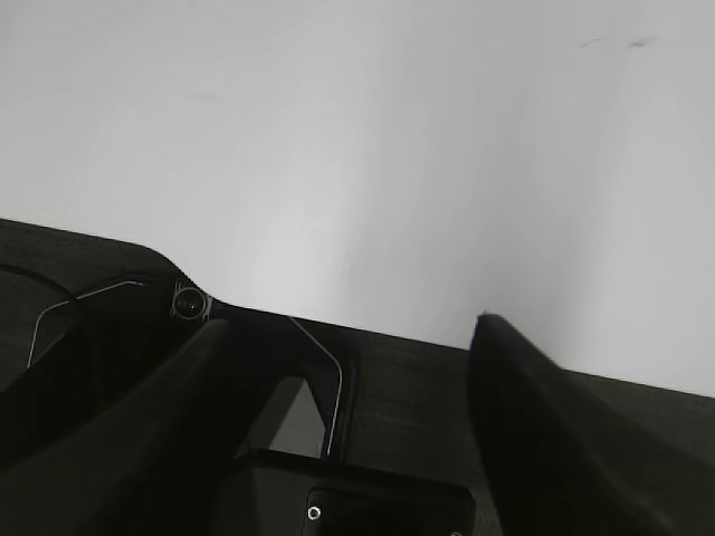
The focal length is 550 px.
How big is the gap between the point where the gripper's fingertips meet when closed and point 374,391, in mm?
954

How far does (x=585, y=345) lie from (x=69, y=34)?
0.355m

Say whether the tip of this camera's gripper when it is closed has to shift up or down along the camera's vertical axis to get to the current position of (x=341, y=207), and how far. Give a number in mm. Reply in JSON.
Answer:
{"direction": "up", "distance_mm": 49}

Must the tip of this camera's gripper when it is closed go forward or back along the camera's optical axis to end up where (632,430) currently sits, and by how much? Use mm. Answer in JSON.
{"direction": "back", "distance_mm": 43}

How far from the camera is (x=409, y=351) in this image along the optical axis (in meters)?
1.035

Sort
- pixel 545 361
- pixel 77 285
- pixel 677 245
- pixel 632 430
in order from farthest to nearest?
pixel 77 285, pixel 677 245, pixel 545 361, pixel 632 430

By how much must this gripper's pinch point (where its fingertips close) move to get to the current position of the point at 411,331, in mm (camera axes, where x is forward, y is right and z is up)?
(198, 31, -23)

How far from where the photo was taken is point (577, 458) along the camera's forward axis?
7.0cm

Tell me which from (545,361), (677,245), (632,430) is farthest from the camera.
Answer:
(677,245)

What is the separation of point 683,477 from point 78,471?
73mm

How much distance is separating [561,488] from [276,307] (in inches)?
10.40

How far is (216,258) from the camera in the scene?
1.082ft

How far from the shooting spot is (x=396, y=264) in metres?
0.320

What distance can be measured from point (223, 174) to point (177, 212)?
0.121 ft

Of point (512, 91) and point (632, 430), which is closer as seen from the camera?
point (632, 430)

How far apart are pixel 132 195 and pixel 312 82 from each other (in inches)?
5.06

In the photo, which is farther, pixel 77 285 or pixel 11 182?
pixel 77 285

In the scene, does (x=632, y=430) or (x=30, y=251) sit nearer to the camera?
(x=632, y=430)

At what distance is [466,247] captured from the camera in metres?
0.317

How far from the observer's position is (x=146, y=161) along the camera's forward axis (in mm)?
332

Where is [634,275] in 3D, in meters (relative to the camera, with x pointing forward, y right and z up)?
(0.309, 0.153, -0.015)

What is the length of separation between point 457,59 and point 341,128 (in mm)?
77

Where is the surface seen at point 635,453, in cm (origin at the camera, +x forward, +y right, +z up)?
(7.1, 3.5, -2.7)

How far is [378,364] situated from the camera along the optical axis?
3.413 ft

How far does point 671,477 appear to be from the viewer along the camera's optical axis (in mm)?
65

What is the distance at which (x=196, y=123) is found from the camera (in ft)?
1.080

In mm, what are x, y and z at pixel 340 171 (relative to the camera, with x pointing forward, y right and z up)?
(322, -12, 45)
